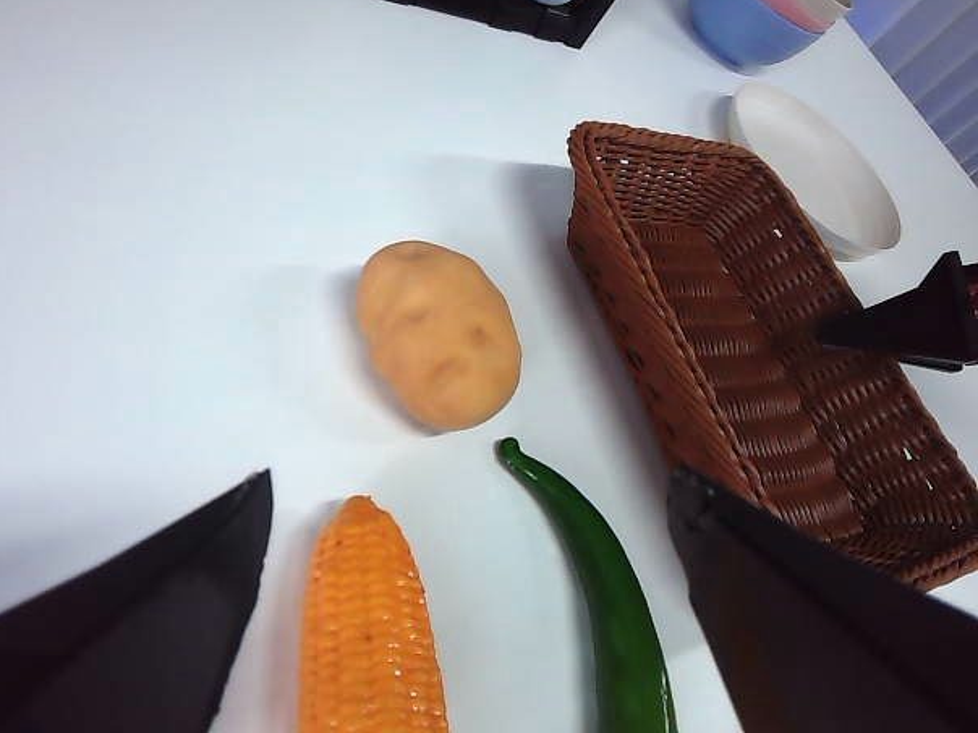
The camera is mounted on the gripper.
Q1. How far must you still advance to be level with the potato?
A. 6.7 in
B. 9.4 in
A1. A.

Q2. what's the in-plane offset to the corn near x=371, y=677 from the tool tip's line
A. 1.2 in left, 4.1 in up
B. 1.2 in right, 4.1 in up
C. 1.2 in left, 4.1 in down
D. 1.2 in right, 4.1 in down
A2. C.

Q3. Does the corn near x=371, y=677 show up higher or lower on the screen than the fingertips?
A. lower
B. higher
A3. A.

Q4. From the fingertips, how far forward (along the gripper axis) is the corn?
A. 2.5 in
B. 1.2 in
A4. A.

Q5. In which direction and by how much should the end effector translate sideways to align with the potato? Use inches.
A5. 0.6 in left.

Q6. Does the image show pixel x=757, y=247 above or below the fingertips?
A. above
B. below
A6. A.

